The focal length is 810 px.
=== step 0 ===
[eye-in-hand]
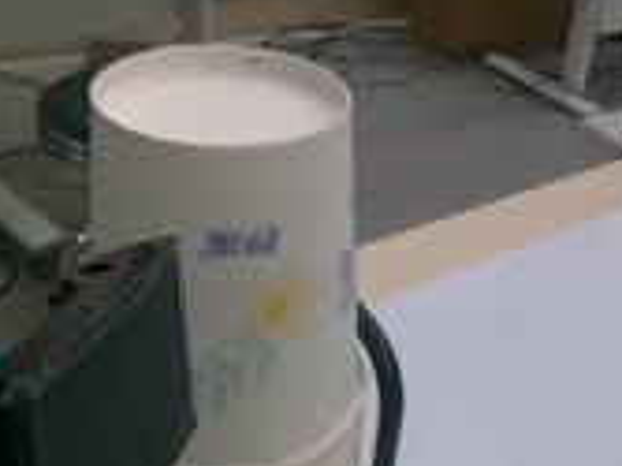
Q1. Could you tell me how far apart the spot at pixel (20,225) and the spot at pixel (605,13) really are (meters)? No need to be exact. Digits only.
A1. 1.6

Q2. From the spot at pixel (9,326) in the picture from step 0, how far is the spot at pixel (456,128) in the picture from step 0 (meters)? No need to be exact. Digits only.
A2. 1.3

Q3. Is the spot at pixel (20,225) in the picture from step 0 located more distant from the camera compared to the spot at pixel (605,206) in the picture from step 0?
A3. yes

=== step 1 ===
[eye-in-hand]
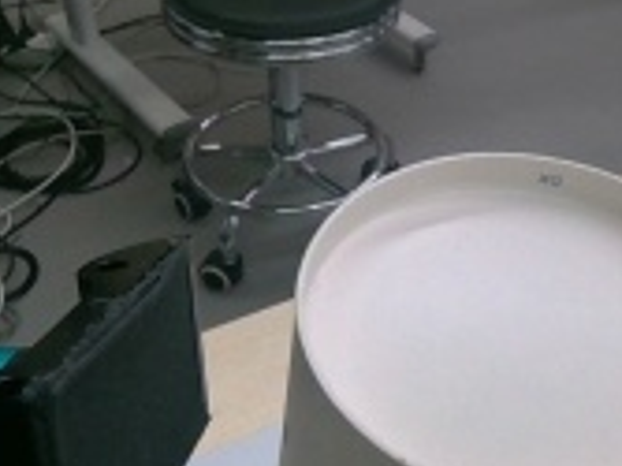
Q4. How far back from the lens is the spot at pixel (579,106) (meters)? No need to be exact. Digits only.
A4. 1.7

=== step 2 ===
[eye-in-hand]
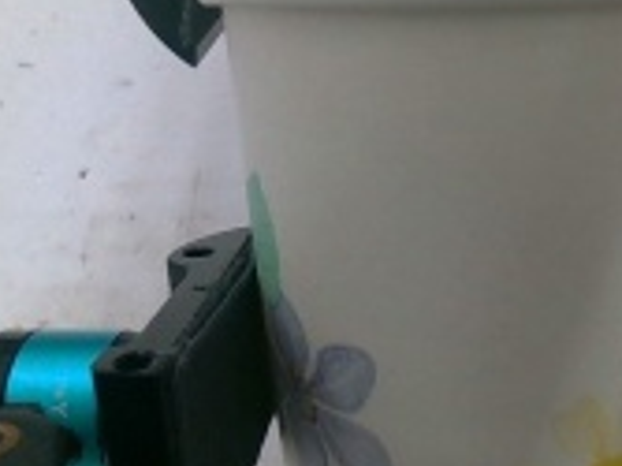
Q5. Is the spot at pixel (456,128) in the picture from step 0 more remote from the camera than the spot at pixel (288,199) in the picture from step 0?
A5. yes

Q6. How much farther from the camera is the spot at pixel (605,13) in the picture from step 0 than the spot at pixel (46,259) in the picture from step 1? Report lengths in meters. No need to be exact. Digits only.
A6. 0.9

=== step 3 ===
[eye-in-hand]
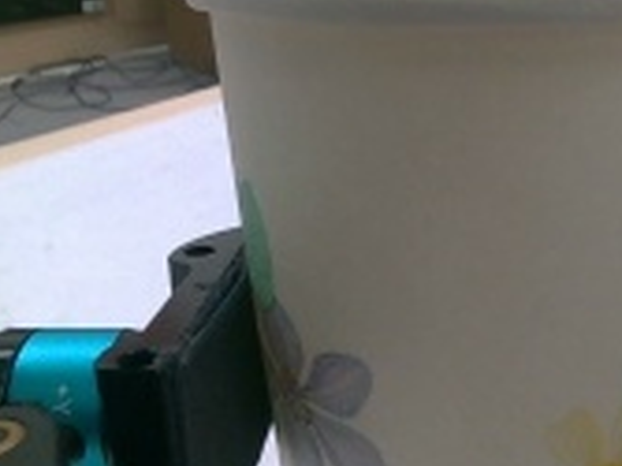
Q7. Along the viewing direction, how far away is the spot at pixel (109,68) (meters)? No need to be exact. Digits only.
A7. 2.8

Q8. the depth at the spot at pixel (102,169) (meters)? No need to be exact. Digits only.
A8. 0.4

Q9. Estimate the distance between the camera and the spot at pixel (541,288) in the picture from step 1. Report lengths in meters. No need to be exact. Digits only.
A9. 0.1

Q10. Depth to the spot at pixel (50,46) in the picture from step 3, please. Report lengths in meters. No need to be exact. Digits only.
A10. 2.8

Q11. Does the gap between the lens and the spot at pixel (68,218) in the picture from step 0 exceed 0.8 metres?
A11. yes

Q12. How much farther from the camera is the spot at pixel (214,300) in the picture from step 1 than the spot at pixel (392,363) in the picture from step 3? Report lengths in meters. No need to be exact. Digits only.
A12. 1.2

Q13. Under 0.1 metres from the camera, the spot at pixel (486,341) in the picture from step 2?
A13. yes

